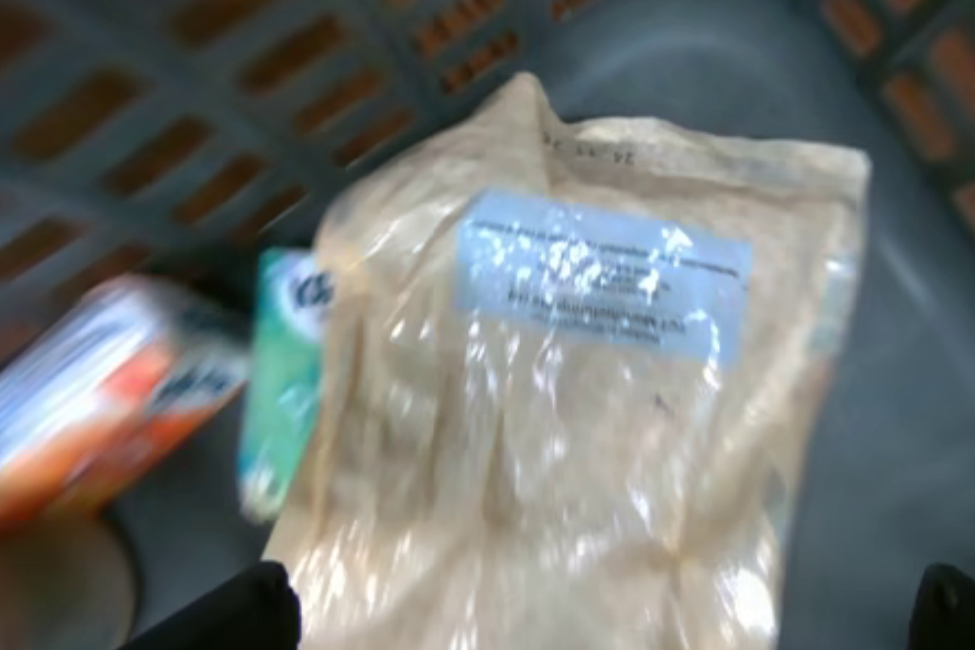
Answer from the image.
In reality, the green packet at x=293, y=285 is two centimetres wide.
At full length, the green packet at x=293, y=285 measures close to seven centimetres.
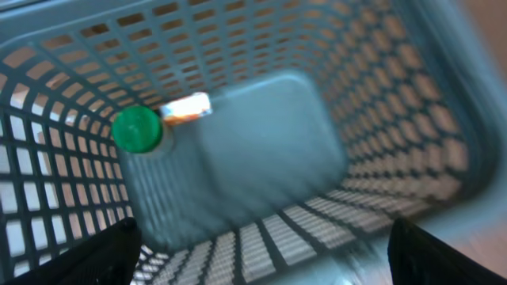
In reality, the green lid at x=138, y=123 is seven centimetres wide.
